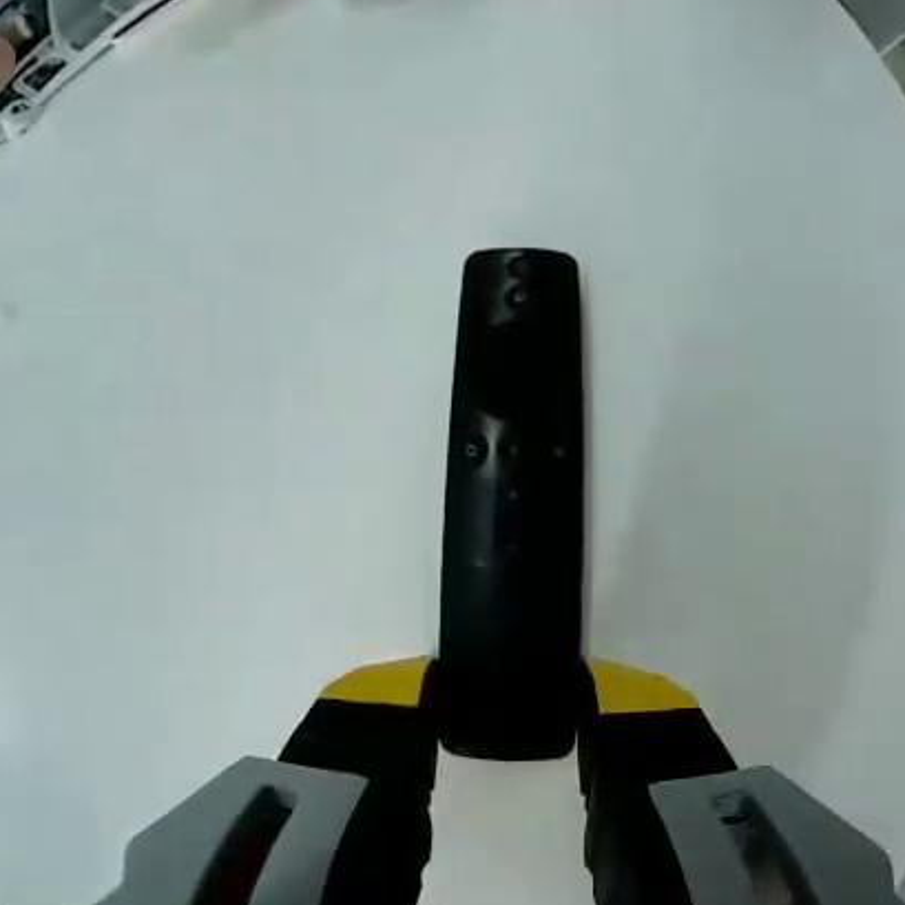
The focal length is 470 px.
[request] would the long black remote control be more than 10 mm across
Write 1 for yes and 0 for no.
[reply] 1
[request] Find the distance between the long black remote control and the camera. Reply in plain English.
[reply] Estimated at 100 mm.
